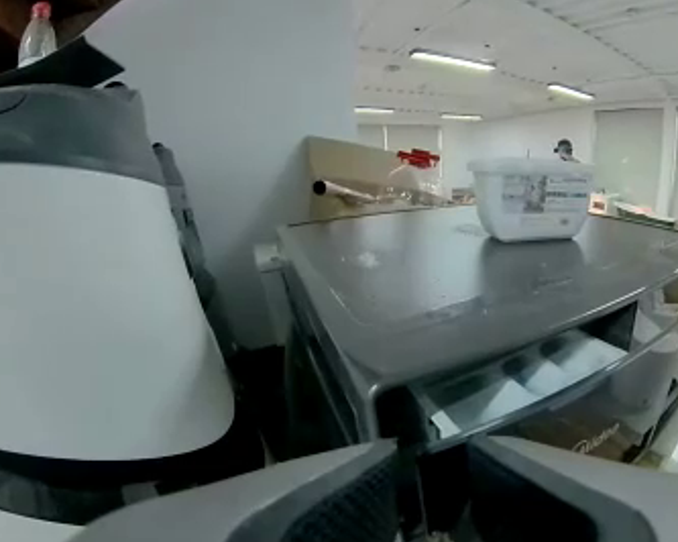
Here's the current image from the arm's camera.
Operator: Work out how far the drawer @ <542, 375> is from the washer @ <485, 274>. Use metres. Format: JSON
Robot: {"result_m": 0.10}
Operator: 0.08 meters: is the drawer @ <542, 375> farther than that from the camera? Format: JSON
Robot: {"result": true}
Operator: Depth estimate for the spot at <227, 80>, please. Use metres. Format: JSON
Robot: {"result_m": 1.26}
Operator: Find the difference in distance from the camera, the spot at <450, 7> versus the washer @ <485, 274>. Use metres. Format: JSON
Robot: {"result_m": 2.08}
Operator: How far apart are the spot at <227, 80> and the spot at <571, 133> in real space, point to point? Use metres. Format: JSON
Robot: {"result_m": 4.87}
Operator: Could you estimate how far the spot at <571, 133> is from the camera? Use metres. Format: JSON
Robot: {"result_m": 3.68}
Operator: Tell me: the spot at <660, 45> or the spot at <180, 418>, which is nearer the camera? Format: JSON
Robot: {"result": "spot at <180, 418>"}
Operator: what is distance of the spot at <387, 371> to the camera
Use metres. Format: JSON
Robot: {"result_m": 0.14}
